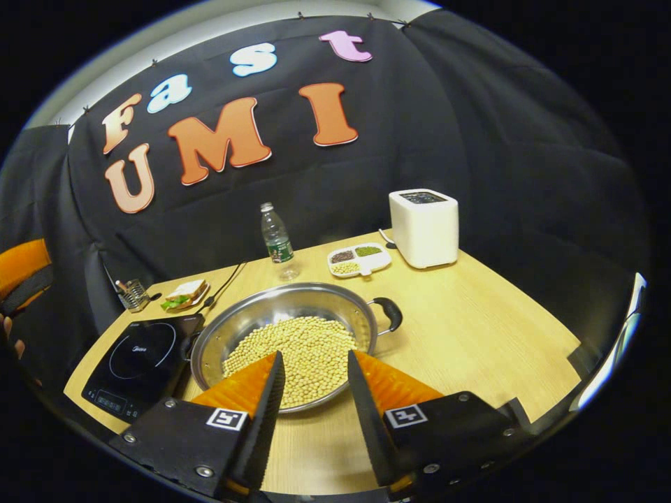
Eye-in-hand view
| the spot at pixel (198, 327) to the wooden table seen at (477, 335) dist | 50 cm |
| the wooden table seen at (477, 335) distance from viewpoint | 27 cm |
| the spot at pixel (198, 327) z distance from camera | 36 cm |
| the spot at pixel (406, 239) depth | 48 cm |
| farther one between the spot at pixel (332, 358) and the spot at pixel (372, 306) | The spot at pixel (372, 306) |
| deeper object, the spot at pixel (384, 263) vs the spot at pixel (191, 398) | The spot at pixel (384, 263) |
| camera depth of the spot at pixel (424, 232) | 43 cm |
